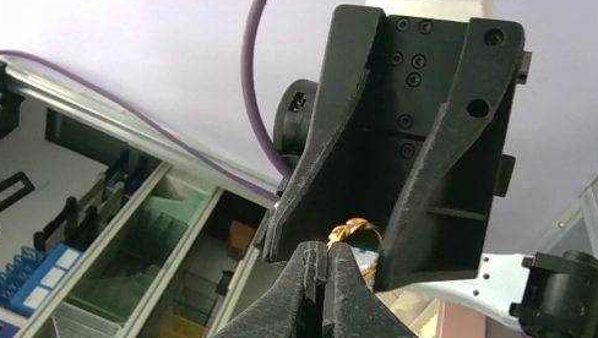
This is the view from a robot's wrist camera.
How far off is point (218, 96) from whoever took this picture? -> 79.4 centimeters
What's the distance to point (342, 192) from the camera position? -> 20.5 centimeters
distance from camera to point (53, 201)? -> 291.7 centimeters
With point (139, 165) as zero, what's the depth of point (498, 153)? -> -279.4 centimeters
